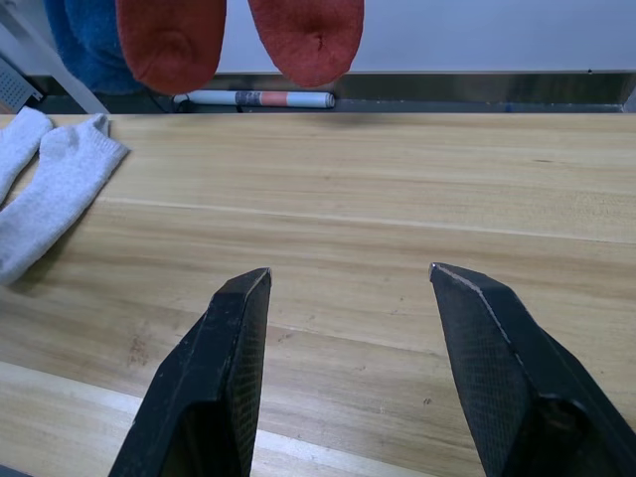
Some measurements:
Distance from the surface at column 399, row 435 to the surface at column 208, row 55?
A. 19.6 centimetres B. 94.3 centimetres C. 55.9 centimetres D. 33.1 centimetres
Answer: D
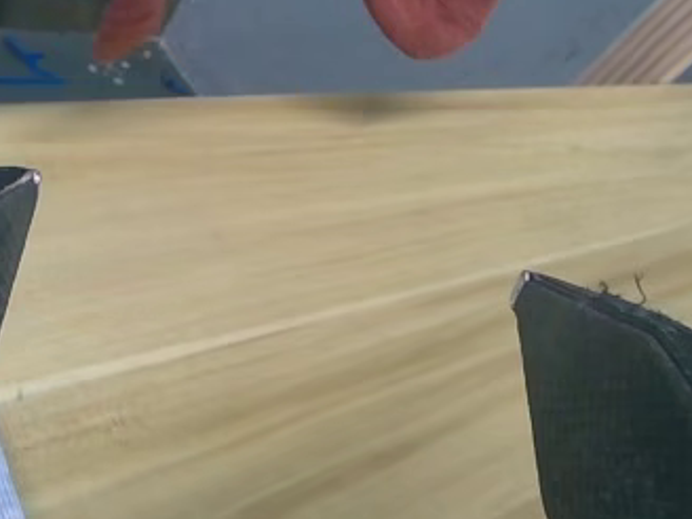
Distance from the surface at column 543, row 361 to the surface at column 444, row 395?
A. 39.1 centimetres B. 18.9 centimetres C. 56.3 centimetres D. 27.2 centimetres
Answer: B
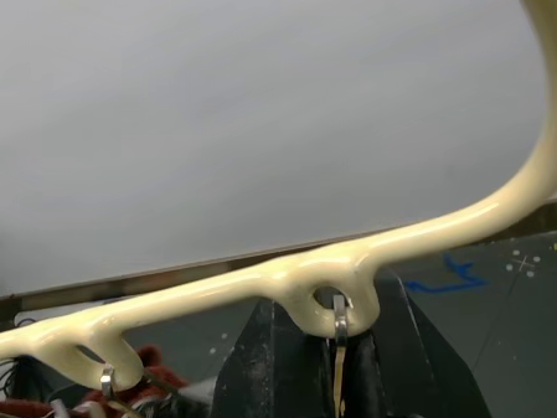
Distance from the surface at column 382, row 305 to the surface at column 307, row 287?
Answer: 1.5 centimetres
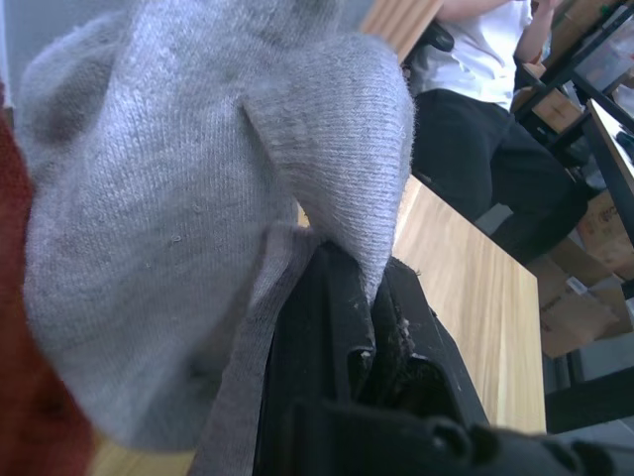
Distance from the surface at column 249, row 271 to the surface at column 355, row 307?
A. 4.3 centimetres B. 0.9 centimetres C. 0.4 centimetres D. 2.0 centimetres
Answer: A
